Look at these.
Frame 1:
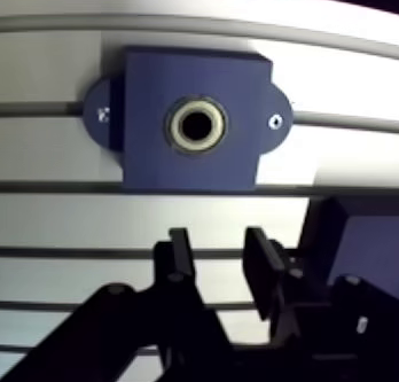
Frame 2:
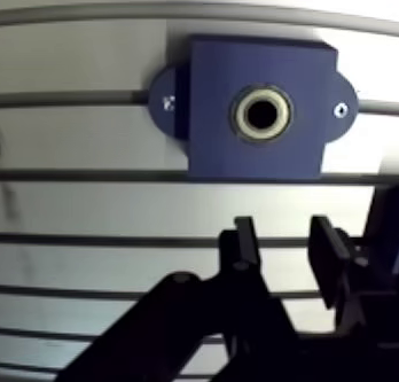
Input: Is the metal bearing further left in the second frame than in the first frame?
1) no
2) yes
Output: 1)
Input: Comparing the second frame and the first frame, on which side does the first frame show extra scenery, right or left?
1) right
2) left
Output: 1)
